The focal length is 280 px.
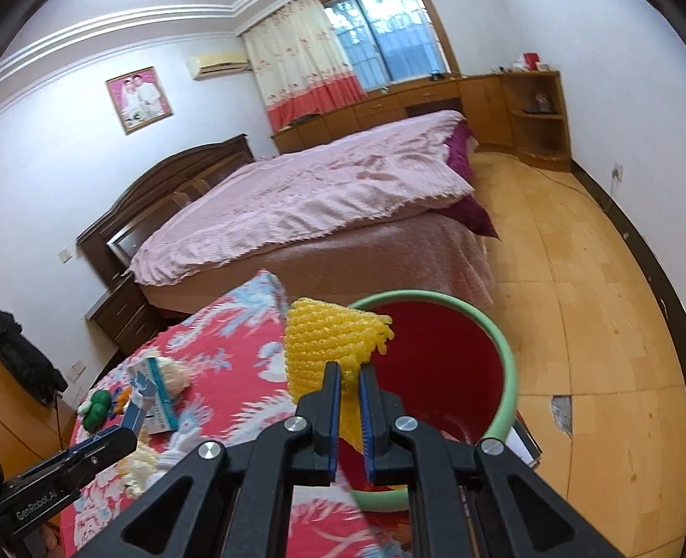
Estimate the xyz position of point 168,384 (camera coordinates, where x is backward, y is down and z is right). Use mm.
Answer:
(-278, 125, -214)

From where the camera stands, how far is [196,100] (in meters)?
2.218

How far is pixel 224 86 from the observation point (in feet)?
8.199

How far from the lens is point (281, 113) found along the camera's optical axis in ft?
10.080

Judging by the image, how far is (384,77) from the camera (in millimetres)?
2709

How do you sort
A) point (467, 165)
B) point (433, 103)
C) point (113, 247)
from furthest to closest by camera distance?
point (433, 103) > point (113, 247) > point (467, 165)

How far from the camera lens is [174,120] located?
6.675 ft

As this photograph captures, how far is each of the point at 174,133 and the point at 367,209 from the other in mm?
2460

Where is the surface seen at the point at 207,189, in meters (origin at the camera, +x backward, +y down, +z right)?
(-2.290, -0.842, -1.242)

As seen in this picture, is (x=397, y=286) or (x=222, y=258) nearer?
(x=397, y=286)

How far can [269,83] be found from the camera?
2887 millimetres

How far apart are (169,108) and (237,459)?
3028mm

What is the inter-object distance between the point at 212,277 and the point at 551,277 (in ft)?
4.497

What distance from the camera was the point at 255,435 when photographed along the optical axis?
0.221m

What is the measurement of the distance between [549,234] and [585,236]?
211 mm

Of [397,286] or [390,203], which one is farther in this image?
[397,286]

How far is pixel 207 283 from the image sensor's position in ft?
3.659
